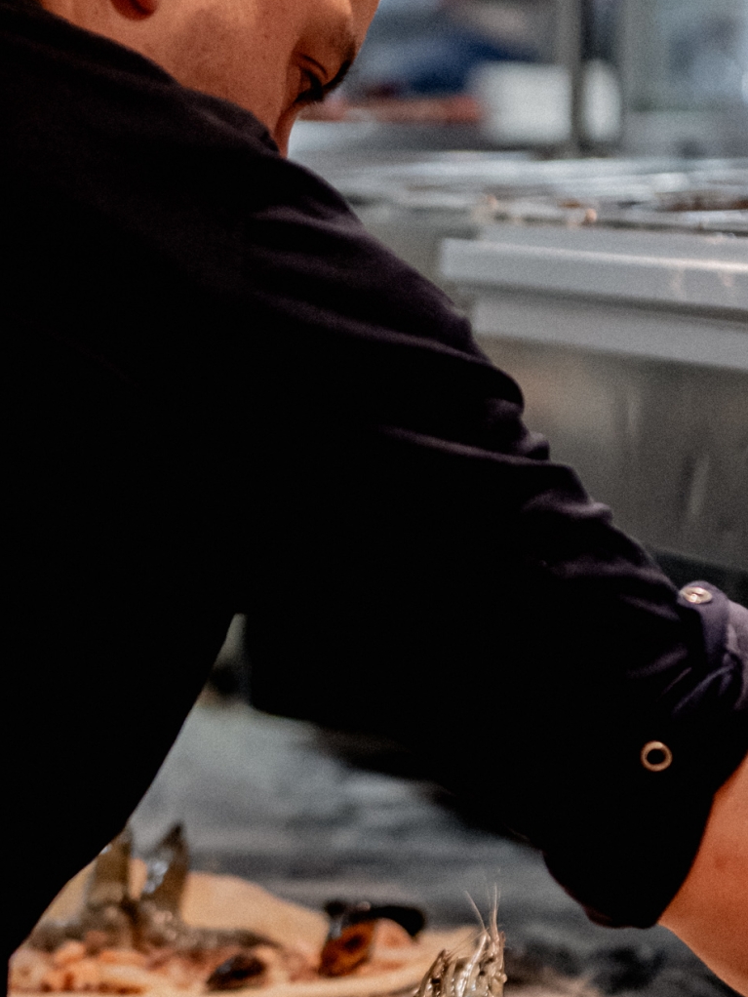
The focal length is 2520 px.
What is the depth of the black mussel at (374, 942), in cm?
198.2
